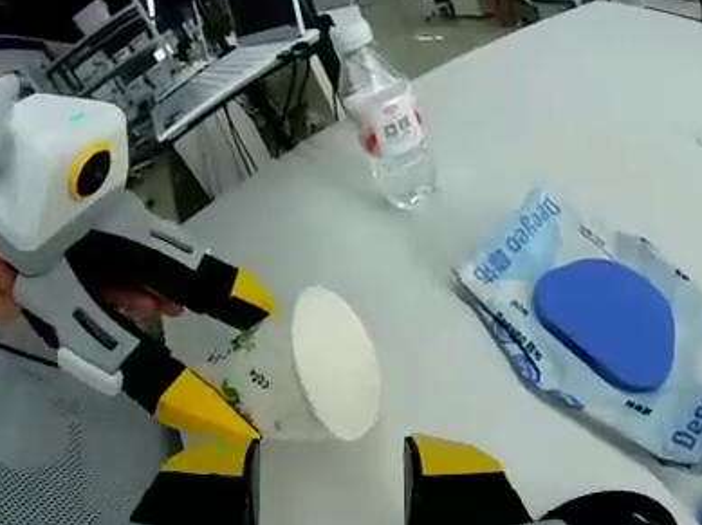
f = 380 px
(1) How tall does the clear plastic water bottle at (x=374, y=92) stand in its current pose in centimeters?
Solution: 16.8
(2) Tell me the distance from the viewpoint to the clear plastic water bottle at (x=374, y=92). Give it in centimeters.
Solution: 27.3
